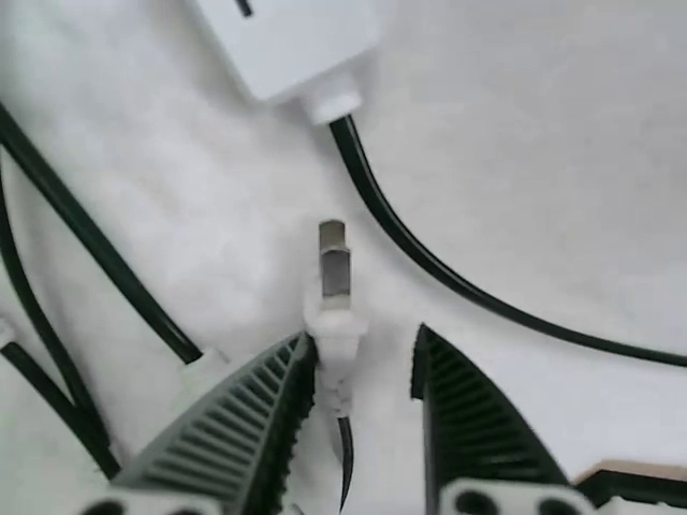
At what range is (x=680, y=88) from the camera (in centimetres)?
10.6

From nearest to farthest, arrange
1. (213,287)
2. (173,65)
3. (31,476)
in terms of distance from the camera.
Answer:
(173,65) < (213,287) < (31,476)

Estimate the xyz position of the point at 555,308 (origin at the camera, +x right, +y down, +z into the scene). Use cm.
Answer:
(5.6, 1.3, 12.7)

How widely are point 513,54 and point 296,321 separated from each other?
8.2 cm

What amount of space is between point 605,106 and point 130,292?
0.121 metres

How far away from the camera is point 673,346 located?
13.2 centimetres

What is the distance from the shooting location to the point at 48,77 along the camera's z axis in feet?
0.352

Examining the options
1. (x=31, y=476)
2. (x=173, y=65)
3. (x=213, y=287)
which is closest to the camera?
(x=173, y=65)

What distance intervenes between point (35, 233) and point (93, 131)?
1.26 inches

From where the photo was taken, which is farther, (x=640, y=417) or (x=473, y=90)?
(x=640, y=417)

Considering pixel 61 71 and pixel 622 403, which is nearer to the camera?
pixel 61 71

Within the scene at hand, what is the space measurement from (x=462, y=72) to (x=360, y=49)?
1.10 inches

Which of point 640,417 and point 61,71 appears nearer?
point 61,71

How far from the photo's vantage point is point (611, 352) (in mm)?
130

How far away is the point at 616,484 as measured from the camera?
0.484ft

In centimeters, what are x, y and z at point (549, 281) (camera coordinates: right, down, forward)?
(5.3, 0.6, 12.4)

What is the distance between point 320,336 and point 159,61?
0.230 ft

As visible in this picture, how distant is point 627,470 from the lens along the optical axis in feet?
0.490

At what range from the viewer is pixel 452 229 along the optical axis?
119 millimetres

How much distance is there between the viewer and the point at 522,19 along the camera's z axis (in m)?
0.101

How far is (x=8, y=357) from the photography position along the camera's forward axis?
0.436 feet

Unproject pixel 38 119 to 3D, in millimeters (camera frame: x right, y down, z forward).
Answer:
(-70, -32, 111)

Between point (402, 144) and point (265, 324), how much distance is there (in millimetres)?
59
